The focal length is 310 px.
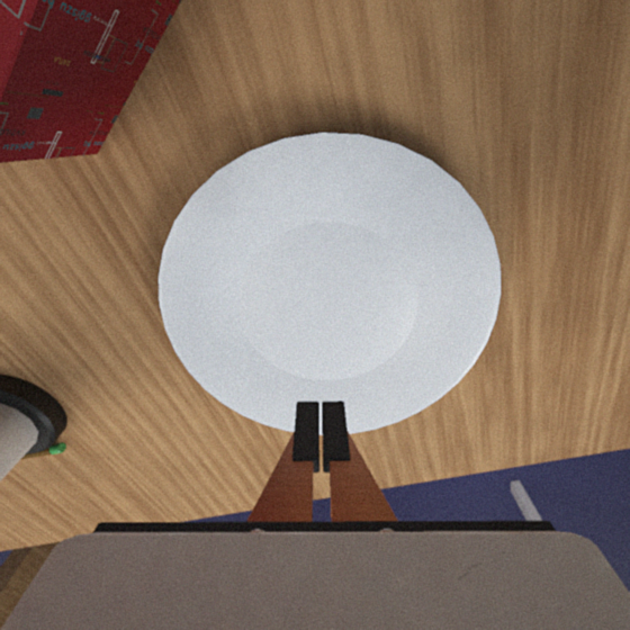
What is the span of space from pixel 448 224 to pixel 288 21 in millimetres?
141

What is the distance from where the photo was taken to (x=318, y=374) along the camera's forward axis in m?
0.28

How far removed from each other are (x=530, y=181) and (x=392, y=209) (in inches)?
3.54

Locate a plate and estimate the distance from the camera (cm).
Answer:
[330,281], 23.0 cm

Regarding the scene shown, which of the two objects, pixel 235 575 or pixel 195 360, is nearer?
pixel 235 575

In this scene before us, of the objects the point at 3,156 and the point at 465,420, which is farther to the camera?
the point at 465,420

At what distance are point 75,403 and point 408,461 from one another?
0.34 m

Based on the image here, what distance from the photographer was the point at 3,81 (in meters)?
0.11

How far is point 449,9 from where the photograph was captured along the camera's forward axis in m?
0.16

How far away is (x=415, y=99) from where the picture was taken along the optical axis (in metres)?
0.18

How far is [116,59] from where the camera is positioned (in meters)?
0.15

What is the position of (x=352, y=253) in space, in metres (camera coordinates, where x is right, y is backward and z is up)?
(0.027, -0.219, 0.043)

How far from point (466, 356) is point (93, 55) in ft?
0.92

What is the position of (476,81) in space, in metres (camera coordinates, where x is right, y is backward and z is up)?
(0.090, -0.173, 0.130)

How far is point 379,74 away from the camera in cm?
17.2

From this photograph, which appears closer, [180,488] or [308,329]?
[308,329]

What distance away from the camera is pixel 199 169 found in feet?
0.65

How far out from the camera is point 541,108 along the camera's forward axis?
0.587 feet
